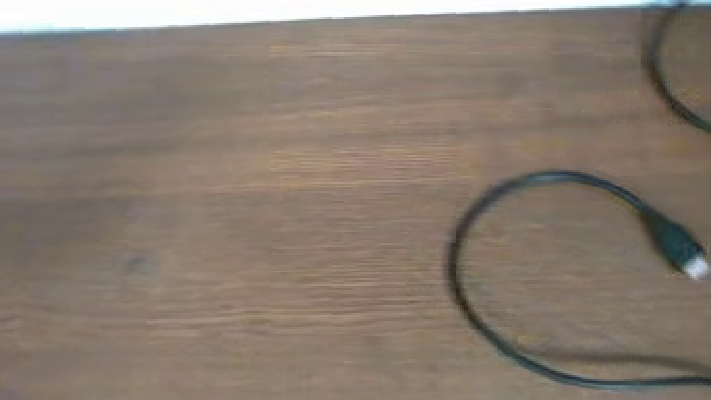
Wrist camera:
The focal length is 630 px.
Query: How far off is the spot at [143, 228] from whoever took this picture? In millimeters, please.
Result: Somewhere near 445 mm.
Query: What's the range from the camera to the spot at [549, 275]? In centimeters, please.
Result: About 40.7 cm from the camera.
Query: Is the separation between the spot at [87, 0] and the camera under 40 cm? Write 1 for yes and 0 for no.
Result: 0
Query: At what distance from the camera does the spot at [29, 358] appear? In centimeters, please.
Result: 41.4 cm, roughly.
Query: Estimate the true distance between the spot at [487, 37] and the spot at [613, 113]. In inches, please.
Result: About 4.4 in, straight-line.
